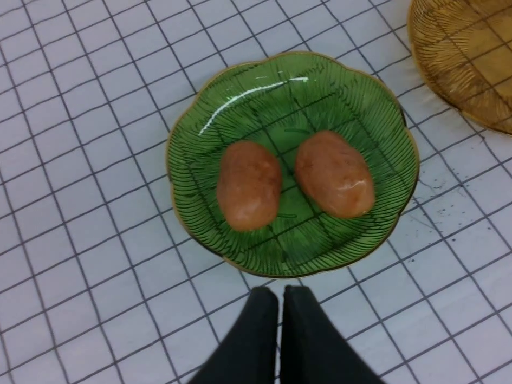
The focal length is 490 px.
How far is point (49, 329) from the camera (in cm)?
47.8
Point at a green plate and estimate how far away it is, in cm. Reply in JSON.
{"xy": [280, 98], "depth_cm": 53.2}
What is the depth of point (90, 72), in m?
0.58
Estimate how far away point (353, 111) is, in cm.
52.3
